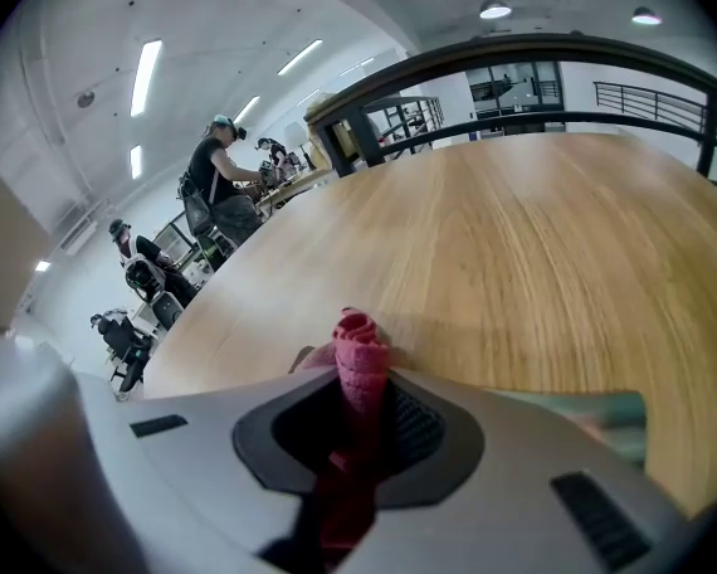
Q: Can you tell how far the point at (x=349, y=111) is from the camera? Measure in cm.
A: approx. 47.7 cm
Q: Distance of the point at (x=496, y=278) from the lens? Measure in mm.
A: approx. 128 mm
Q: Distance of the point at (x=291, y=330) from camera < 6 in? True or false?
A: false
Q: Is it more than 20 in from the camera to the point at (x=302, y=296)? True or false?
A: false
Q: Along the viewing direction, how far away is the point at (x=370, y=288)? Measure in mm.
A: approx. 181 mm
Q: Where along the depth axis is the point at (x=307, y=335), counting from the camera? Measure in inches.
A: approx. 6.9 in
